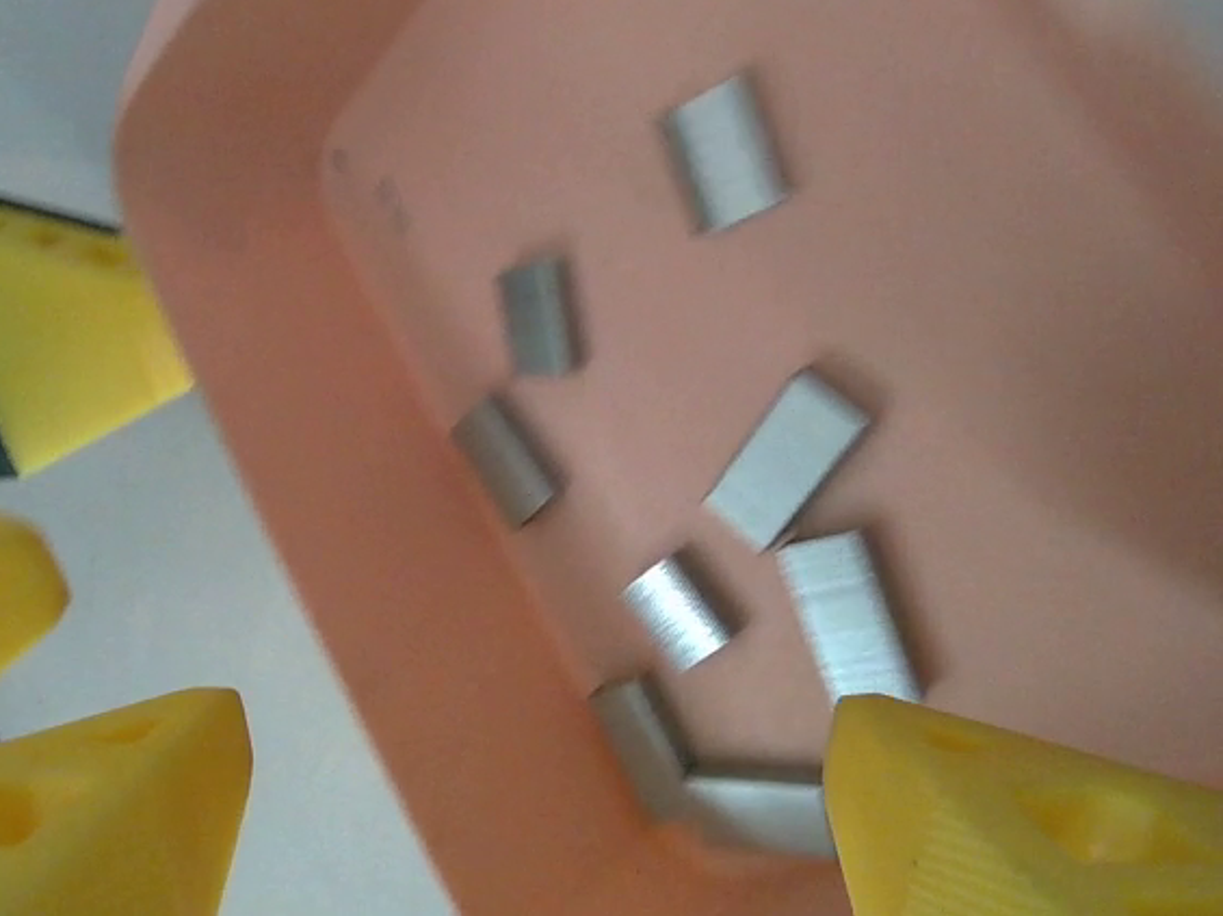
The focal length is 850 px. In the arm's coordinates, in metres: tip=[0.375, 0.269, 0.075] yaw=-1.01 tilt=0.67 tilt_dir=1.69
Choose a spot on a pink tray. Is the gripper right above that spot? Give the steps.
Pink tray: pixel (384, 100)
Where the gripper would land: (738, 577)
Offset right in the picture: about -0.078 m
Offset up in the picture: about 0.082 m
Picture right, in the arm's axes = (cos(yaw), sin(yaw)) = (cos(-1.01), sin(-1.01)) = (0.532, -0.847)
Picture up, in the arm's axes = (-sin(yaw), cos(yaw)) = (0.847, 0.532)
Move = offset right * picture right + offset up * picture up = -0.078 * (0.532, -0.847) + 0.082 * (0.847, 0.532) = (0.028, 0.110) m
Goal = tip + move = (0.375, 0.269) + (0.028, 0.110) = (0.403, 0.379) m
Distance to move = sqrt(0.028^2 + 0.110^2) = 0.114 m
Lined up (within 0.02 m)? 0.114 >= 0.02, so no
